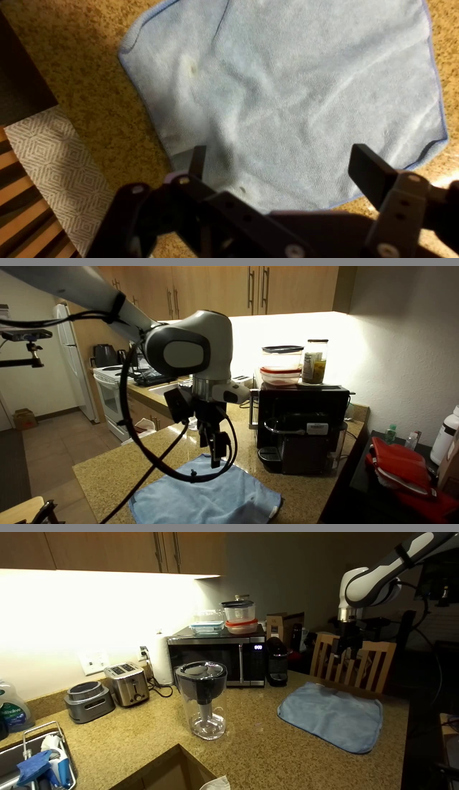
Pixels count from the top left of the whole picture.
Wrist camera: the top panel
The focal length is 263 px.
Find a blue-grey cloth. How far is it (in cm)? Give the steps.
Position in the image: (287, 90)
Opposite edges: (146, 106), (443, 106)
Size in the image = 443 - 146 = 297 px
Physical size ~ 41.7 cm
Distance = focal length * physical size / size in the image = 263 * 41.7 / 297 = 36.9 cm
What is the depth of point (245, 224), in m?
0.082
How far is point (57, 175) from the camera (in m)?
0.588
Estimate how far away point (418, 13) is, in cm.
34.0
